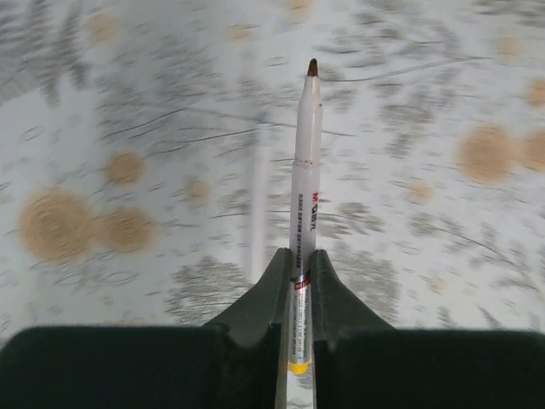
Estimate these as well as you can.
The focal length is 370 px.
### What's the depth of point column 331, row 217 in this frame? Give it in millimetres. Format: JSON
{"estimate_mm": 242}

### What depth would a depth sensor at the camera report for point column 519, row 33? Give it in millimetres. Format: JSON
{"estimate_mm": 224}

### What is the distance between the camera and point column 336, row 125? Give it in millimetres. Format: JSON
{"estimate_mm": 232}

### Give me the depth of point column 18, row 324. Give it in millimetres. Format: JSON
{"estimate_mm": 251}

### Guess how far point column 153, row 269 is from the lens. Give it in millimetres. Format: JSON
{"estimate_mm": 246}

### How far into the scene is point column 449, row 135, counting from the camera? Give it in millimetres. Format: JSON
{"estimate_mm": 234}

